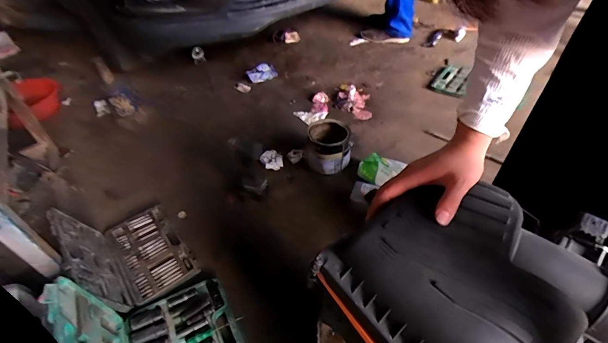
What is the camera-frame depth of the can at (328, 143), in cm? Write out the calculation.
Opposite edges: (328, 118), (328, 175)
Physical size parallel to the image plane ≈ 21.1 cm
Size in pixels = 175 − 118 = 57 px
Focal length ≈ 340 px
Distance = focal length × physical size ÷ size in pixels = 340 × 21.1 ÷ 57 = 125.9 cm
